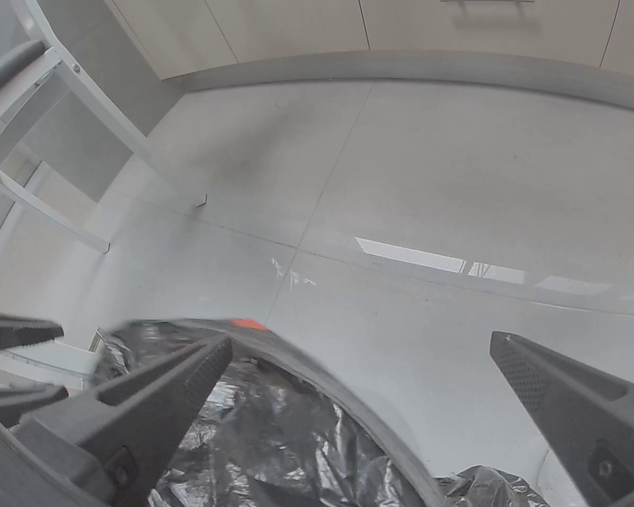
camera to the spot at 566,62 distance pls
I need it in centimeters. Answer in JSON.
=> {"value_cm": 30.2}
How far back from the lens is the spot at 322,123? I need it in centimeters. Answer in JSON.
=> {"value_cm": 56.9}
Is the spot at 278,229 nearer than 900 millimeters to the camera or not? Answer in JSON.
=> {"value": true}
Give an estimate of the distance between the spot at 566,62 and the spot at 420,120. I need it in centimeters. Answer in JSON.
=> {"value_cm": 32.4}
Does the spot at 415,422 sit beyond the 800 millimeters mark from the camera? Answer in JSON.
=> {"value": false}
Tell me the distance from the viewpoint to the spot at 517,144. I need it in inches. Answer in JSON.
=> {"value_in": 15.1}
